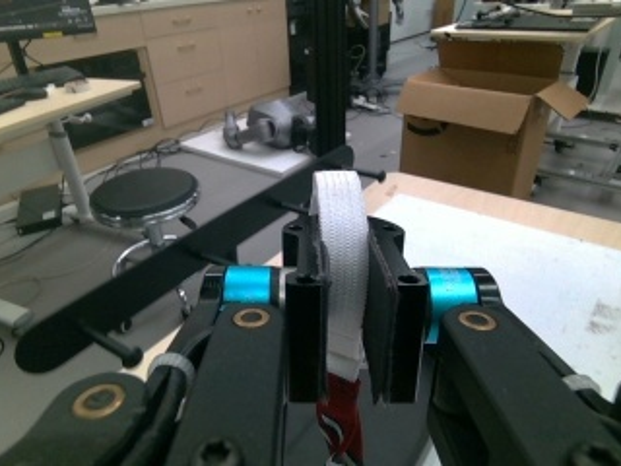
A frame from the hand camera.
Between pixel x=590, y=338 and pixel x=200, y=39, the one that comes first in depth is pixel x=590, y=338.
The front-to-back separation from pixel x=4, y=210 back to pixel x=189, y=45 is sixty-six centimetres.
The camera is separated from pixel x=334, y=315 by ten centimetres.
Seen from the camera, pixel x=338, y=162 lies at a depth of thirty-one centimetres.
